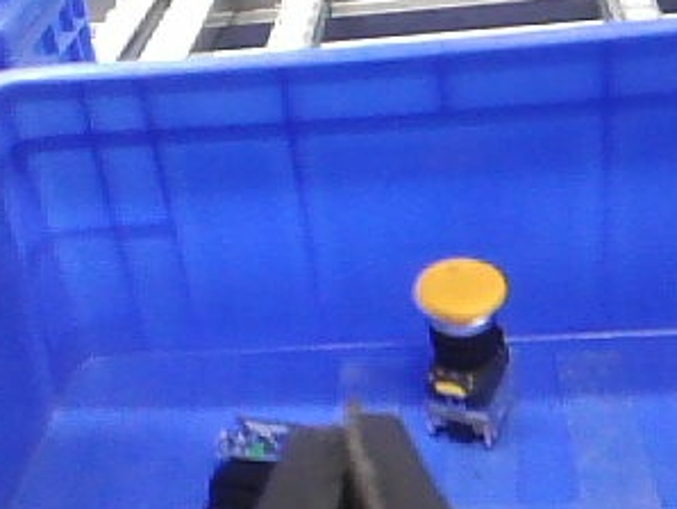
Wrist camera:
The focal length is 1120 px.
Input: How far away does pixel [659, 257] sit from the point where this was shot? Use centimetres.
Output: 52.4 cm
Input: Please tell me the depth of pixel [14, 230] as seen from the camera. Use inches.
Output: 20.4 in
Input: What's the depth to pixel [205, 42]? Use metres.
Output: 1.027 m
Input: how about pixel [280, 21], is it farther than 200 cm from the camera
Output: no
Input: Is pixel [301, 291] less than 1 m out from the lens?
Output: yes
